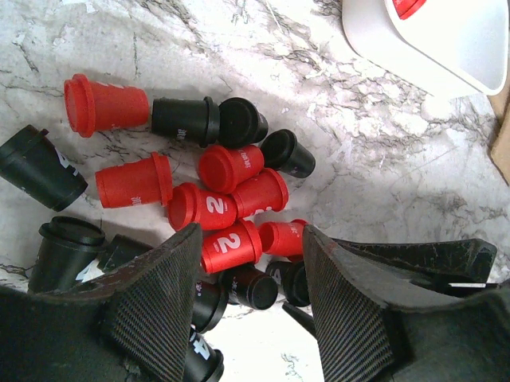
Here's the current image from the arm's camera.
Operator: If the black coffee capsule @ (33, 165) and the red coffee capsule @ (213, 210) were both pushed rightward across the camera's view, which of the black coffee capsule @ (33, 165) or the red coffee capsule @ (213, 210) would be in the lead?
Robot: The red coffee capsule.
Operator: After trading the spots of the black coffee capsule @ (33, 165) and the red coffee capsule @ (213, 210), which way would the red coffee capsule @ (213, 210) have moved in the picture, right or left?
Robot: Left.
